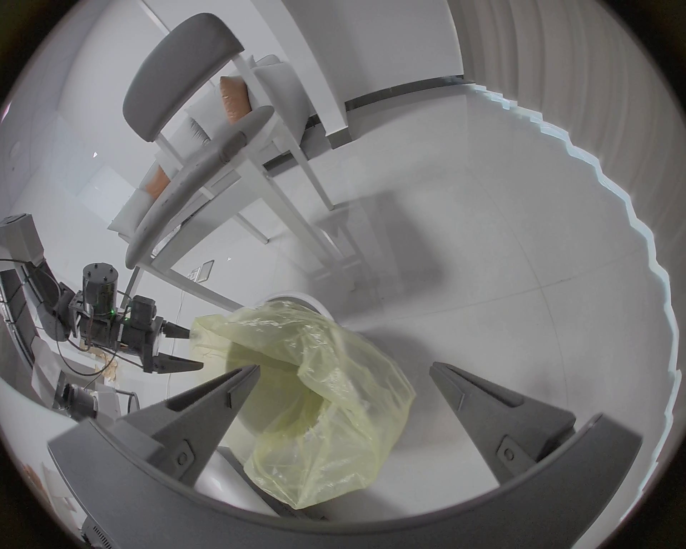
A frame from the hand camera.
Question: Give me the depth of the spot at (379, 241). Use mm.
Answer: 564mm

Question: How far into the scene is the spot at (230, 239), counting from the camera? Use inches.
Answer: 38.3in

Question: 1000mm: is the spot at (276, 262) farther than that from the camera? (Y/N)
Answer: N

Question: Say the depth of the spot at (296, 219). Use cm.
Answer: 29.3cm

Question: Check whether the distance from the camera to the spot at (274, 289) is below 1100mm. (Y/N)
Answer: Y

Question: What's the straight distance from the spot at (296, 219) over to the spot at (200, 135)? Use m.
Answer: 1.831m

